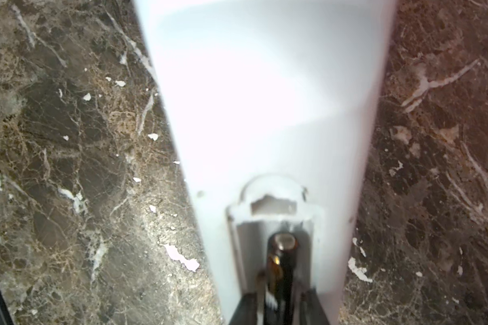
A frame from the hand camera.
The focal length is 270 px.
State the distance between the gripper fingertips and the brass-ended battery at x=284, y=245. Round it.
about 3 cm

